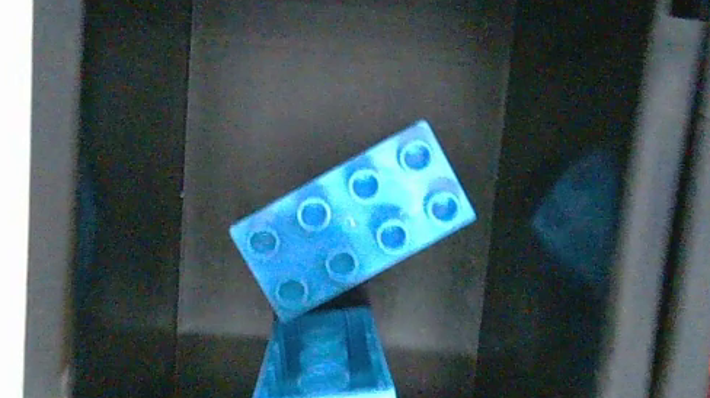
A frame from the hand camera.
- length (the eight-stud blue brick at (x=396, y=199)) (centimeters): 6.3
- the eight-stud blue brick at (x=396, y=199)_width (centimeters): 3.1
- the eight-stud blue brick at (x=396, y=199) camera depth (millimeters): 161
